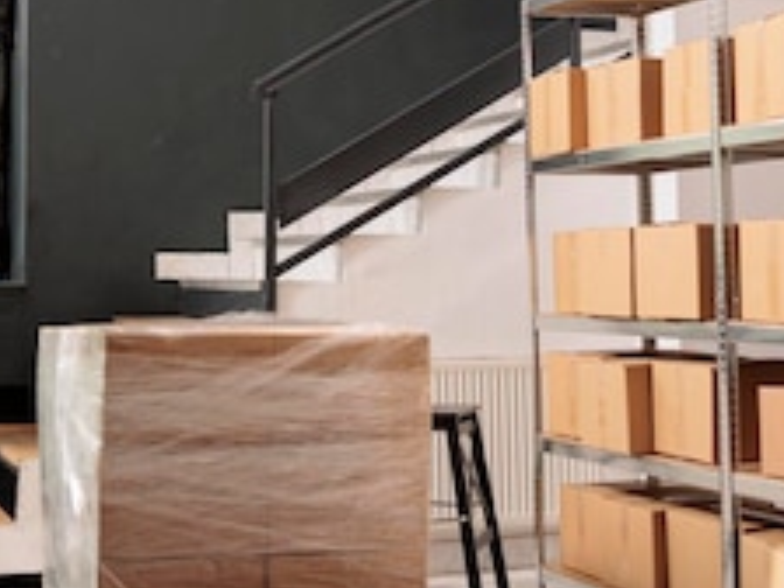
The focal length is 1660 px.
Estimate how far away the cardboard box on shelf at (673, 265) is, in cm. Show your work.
Edge pixels: (673, 222), (673, 319)
Actual size ≈ 31.6 cm
Size in pixels = 319 − 222 = 97 px
Depth = focal length × actual size ÷ size in pixels = 1660 × 31.6 ÷ 97 = 540.8 cm
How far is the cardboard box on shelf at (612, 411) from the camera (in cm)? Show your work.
Edge pixels: (612, 355), (612, 452)
Actual size ≈ 33.2 cm
Size in pixels = 452 − 355 = 97 px
Depth = focal length × actual size ÷ size in pixels = 1660 × 33.2 ÷ 97 = 568.2 cm
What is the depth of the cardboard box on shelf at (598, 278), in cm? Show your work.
Edge pixels: (593, 227), (593, 316)
Actual size ≈ 31.4 cm
Size in pixels = 316 − 227 = 89 px
Depth = focal length × actual size ÷ size in pixels = 1660 × 31.4 ÷ 89 = 585.7 cm
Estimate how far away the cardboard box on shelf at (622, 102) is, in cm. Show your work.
Edge pixels: (624, 58), (624, 146)
Actual size ≈ 30.7 cm
Size in pixels = 146 − 58 = 88 px
Depth = focal length × actual size ÷ size in pixels = 1660 × 30.7 ÷ 88 = 579.1 cm
